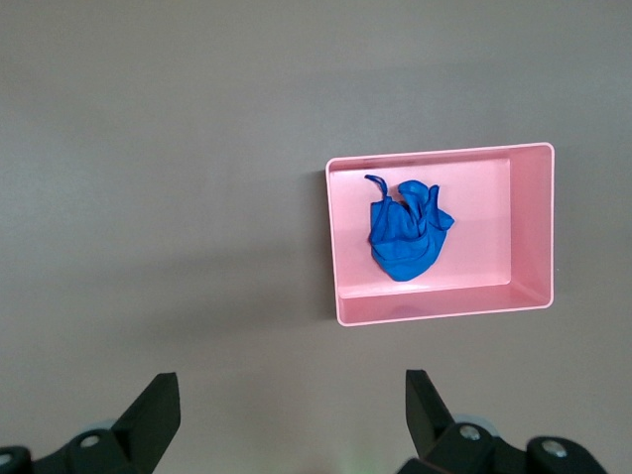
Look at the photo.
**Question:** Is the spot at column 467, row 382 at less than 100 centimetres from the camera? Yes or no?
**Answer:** Yes.

